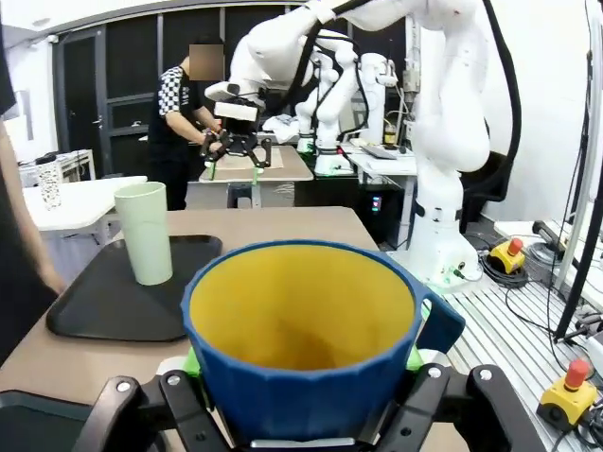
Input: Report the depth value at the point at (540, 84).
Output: 2.19 m
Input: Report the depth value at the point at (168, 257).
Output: 0.55 m
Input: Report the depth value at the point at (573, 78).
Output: 1.84 m
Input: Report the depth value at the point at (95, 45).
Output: 3.69 m
